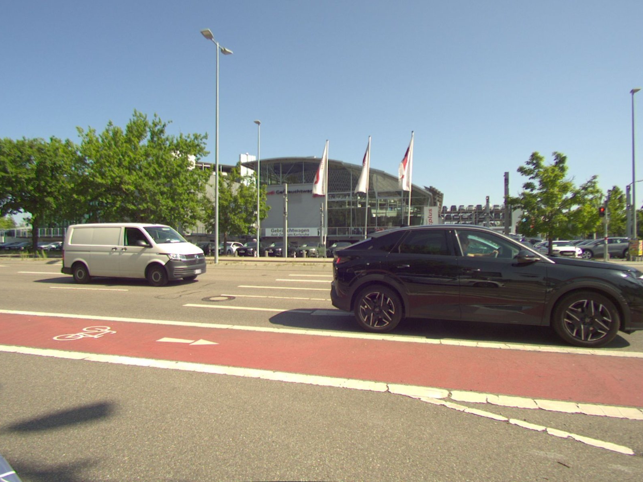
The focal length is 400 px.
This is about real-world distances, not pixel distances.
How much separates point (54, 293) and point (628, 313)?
41.7 feet

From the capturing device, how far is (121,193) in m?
34.1

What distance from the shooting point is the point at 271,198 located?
51.2 metres

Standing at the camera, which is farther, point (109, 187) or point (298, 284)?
point (109, 187)

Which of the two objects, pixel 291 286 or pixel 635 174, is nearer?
pixel 291 286

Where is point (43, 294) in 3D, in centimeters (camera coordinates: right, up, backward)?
(-769, -145, -1056)

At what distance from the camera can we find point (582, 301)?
5.49 metres

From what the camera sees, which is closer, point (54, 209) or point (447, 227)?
point (447, 227)

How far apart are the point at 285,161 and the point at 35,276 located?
36.6 metres

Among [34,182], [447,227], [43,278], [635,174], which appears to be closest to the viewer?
[447,227]

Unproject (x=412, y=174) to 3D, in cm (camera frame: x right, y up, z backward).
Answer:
(632, 454, -2879)

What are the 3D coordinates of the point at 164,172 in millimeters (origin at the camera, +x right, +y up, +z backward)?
(-13122, 5531, -32581)

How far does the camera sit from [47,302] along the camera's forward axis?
9224 mm

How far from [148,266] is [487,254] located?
9.60 metres

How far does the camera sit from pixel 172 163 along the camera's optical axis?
3282cm

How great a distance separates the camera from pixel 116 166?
3333 centimetres

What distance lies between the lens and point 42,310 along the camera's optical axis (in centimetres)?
824

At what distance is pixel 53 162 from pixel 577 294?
4054cm

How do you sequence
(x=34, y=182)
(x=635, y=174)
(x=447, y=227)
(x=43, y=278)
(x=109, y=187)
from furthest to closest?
(x=34, y=182) > (x=109, y=187) > (x=635, y=174) > (x=43, y=278) > (x=447, y=227)

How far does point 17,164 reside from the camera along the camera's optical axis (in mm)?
37486

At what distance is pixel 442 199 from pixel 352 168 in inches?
439

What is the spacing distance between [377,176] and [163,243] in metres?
37.8

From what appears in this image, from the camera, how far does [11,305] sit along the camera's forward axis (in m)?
8.92
